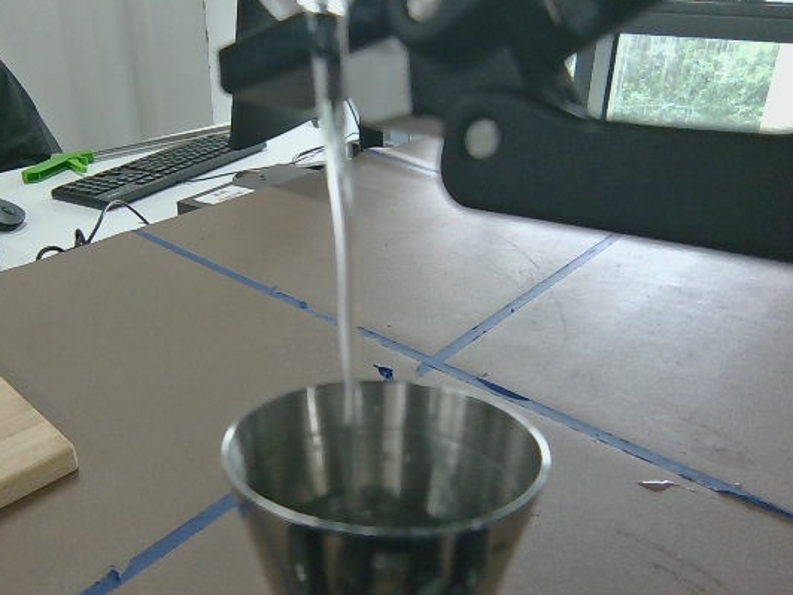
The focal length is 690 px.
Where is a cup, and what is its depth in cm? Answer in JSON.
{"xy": [386, 503], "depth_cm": 15.8}
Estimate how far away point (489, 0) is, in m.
0.083
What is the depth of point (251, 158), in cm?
138.7
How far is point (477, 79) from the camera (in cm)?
9.0
